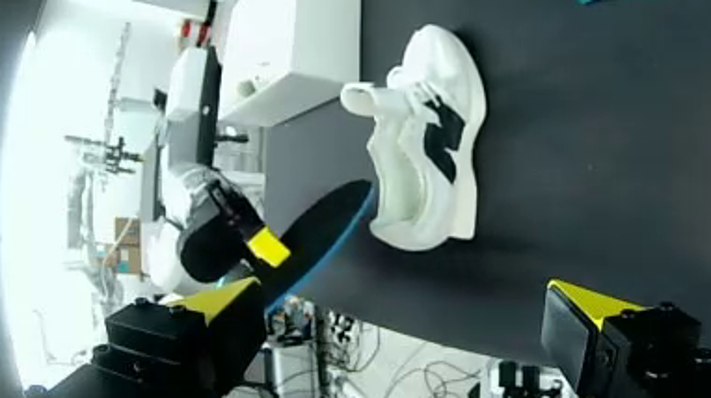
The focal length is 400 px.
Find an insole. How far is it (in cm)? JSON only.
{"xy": [315, 231], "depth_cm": 37.7}
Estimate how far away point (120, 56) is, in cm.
328.6
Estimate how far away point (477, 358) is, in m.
1.298
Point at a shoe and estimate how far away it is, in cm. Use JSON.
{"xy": [425, 147], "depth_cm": 43.3}
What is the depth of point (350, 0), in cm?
70.0
